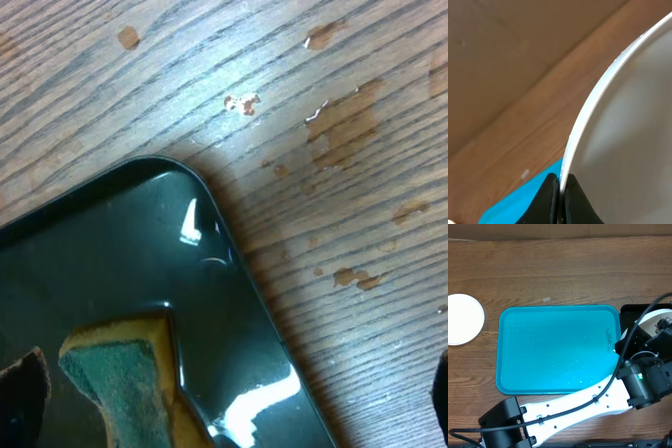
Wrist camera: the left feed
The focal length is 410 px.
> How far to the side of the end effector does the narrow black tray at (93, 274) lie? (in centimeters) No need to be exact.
8cm left.
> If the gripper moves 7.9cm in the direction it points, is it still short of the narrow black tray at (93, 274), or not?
Yes.
